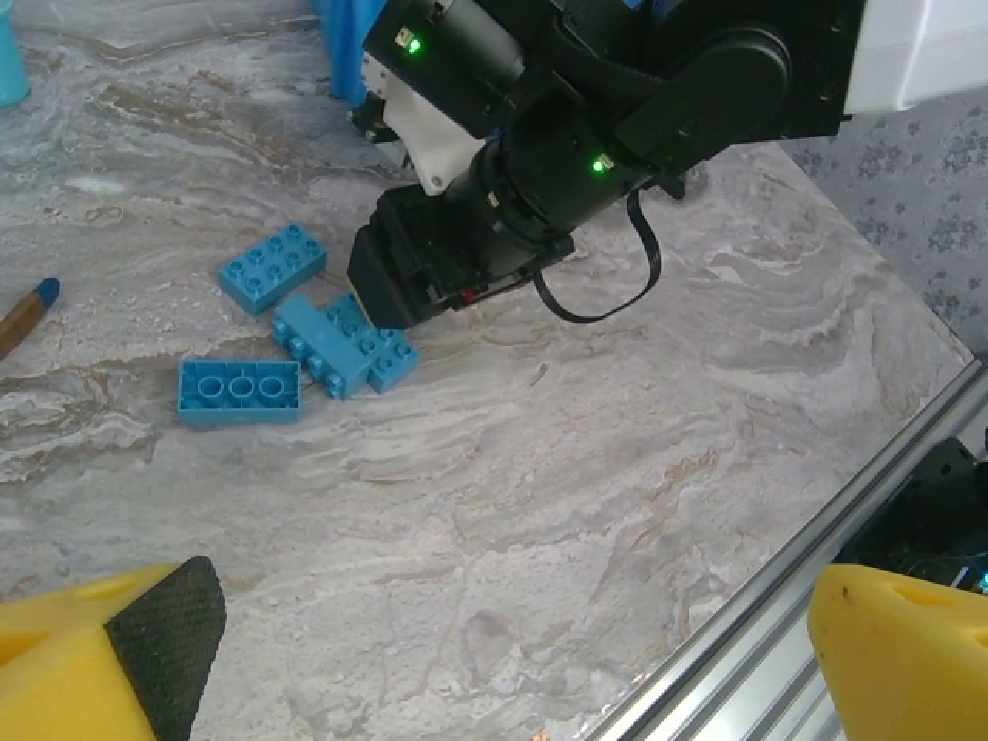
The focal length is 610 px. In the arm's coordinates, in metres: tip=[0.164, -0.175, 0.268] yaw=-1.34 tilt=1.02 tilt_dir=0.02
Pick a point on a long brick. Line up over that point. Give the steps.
Long brick: pixel (343, 348)
Spot straight below the gripper: (348, 693)
Gap right in the picture ≈ -0.029 m
Gap up in the picture ≈ 0.181 m
Picture right, in the arm's axes = (cos(yaw), sin(yaw)) = (cos(-1.34), sin(-1.34)) = (0.229, -0.973)
Picture up, in the arm's axes = (-sin(yaw), cos(yaw)) = (0.973, 0.229)
Move = gap right * picture right + gap up * picture up = -0.029 * (0.229, -0.973) + 0.181 * (0.973, 0.229) = (0.169, 0.070) m
Target = tip + move = (0.164, -0.175) + (0.169, 0.070) = (0.333, -0.105) m
Distance to move = sqrt(0.169^2 + 0.070^2) = 0.183 m
Lined up to begin with (within 0.02 m)? 0.183 >= 0.02, so no
